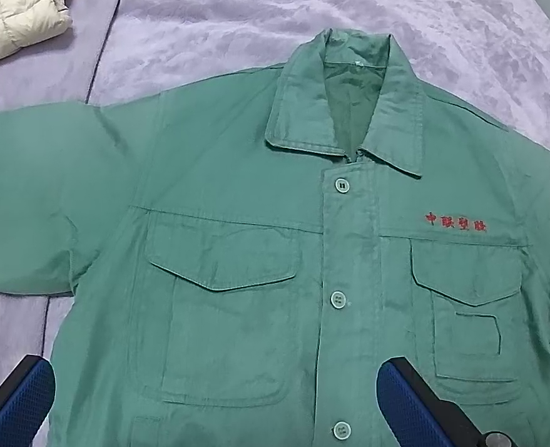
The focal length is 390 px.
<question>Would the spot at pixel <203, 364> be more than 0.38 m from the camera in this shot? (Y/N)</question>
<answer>N</answer>
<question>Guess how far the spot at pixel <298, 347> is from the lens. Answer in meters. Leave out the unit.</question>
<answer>0.303</answer>
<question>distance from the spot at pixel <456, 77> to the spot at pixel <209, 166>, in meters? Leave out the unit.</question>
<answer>0.339</answer>
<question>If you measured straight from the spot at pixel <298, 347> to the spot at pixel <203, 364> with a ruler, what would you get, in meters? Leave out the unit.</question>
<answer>0.077</answer>
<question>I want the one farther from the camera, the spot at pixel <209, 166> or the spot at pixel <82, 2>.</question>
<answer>spot at pixel <82, 2></answer>
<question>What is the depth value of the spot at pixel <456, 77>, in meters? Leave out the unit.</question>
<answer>0.437</answer>
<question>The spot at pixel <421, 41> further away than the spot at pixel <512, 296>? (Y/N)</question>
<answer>Y</answer>
